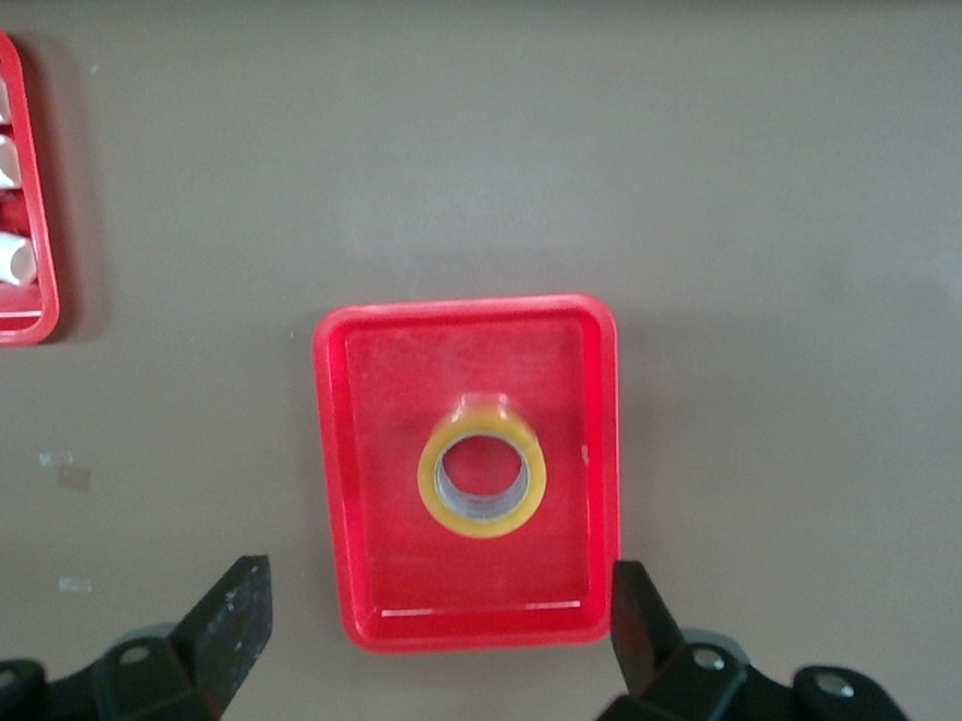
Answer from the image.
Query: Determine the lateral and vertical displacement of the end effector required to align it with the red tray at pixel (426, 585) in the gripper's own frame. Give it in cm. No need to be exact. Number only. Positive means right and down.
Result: (-4, 21)
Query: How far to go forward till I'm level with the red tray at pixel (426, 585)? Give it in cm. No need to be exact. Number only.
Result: 39
